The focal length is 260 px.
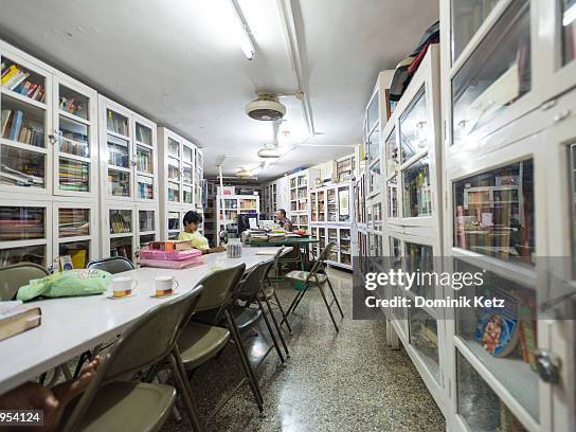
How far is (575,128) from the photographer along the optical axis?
49cm

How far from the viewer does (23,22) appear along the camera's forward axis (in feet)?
5.92

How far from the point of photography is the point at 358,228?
454 centimetres

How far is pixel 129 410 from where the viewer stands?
0.81 m

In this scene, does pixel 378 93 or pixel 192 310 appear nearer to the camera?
pixel 192 310

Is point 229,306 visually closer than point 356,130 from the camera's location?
Yes

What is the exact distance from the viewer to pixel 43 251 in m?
2.18

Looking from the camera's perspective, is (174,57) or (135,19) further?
(174,57)

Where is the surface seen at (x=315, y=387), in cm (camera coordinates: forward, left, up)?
(163, -17, -107)

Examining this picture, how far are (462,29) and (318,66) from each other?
1.52m

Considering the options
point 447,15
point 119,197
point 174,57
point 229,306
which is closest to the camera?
point 447,15

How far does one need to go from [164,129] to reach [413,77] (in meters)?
3.39

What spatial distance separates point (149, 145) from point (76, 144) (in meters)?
1.07

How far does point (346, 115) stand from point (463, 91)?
255cm

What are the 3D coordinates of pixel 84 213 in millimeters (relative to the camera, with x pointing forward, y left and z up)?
(2571, 1967, 25)

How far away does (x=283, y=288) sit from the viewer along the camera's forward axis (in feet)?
13.0

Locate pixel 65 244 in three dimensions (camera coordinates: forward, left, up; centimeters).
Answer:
(241, 201, -25)

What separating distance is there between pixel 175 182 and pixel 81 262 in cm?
181

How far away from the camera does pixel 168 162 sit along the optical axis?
384cm

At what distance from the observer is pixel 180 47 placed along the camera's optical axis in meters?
2.06

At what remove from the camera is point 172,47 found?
206 centimetres

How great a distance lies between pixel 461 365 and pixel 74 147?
3.28 metres

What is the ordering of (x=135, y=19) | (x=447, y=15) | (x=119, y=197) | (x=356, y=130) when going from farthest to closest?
(x=356, y=130)
(x=119, y=197)
(x=135, y=19)
(x=447, y=15)
